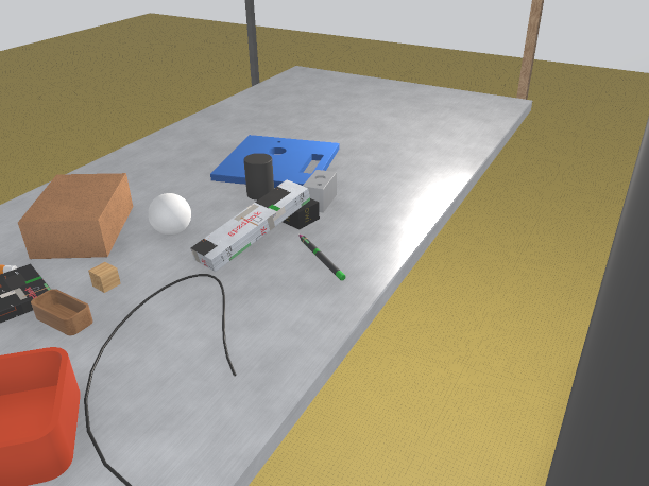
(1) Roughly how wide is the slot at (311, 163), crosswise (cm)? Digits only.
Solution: 2.6
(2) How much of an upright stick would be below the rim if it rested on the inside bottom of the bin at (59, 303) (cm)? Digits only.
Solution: 2.3
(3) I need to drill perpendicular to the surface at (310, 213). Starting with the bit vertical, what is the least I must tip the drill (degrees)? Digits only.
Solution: 89
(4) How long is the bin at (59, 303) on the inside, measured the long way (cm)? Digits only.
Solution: 7.1
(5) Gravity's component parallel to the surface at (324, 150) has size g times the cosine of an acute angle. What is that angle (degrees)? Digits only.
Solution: 88
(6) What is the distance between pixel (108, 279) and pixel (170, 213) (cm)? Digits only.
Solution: 14.8
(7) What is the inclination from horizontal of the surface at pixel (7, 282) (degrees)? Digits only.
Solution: 0
